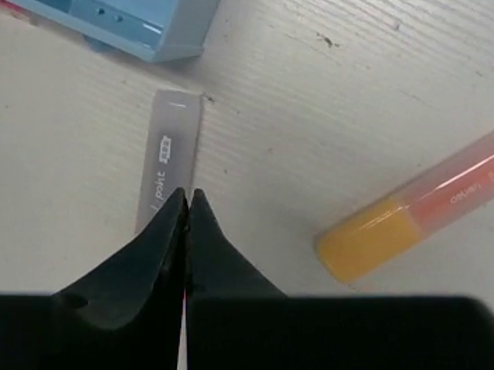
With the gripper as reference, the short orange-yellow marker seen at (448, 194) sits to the right.
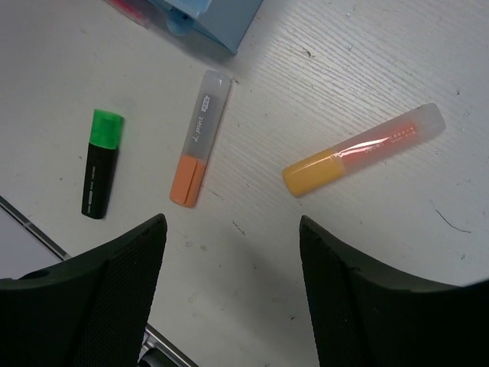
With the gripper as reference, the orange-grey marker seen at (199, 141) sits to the left.
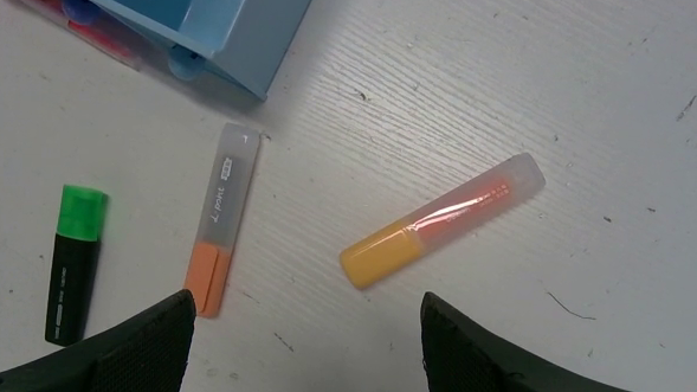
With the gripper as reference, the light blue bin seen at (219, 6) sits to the left.
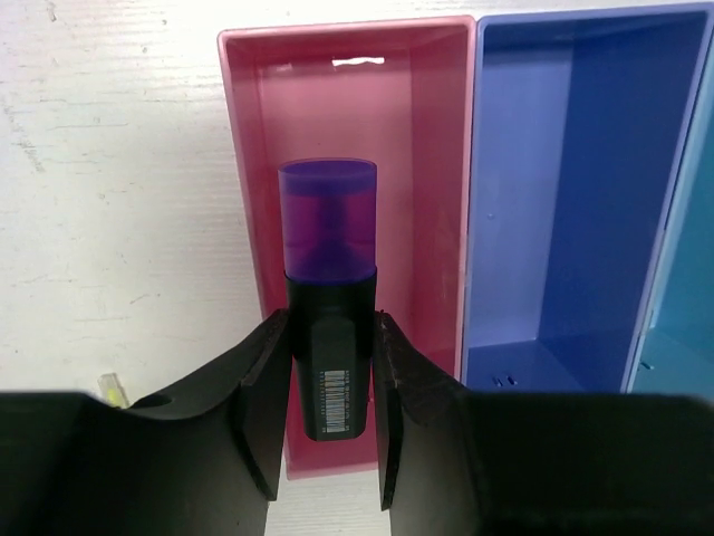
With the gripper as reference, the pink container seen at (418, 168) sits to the right.
